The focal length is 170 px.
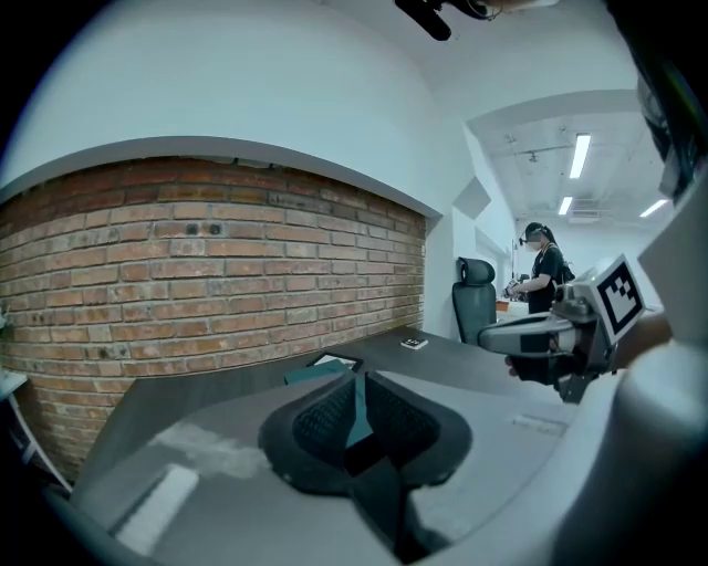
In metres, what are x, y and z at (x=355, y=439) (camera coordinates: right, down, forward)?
(0.000, 0.227, 0.194)

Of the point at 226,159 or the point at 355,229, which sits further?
the point at 355,229

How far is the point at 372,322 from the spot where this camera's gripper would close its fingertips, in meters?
0.670

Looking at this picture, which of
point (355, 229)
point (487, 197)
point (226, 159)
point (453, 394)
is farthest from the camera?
point (487, 197)

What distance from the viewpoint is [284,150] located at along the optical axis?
37.9 centimetres

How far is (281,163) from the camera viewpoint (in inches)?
17.07

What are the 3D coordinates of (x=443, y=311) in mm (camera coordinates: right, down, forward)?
(514, 150, 908)

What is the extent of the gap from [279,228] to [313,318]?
341mm

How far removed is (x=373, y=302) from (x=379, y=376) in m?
0.675

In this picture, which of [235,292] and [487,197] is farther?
[487,197]

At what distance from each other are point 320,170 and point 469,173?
0.783 m

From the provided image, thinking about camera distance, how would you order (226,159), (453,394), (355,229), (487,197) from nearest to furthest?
(453,394) < (226,159) < (355,229) < (487,197)

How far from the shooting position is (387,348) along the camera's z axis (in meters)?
0.626

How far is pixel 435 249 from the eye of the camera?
3.027 feet

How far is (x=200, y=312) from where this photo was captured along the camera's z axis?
0.383 m

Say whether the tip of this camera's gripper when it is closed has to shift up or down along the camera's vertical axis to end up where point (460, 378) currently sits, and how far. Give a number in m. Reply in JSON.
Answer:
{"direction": "down", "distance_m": 0.217}

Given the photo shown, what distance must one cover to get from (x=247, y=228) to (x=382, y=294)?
61.9 centimetres

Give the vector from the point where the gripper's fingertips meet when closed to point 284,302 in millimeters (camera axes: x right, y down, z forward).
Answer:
(-246, 3, 426)

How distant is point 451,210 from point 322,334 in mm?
927

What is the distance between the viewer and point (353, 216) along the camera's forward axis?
0.670 metres

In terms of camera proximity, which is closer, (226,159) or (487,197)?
(226,159)

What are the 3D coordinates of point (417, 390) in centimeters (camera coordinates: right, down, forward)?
(3.0, 5.2, 7.1)

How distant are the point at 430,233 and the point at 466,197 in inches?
12.05

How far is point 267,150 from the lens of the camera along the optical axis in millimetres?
365

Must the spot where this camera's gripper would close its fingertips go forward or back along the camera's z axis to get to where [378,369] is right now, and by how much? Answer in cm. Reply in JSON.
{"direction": "forward", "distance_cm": 37.4}

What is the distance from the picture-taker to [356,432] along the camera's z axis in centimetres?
20.6

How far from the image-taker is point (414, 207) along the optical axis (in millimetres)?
786
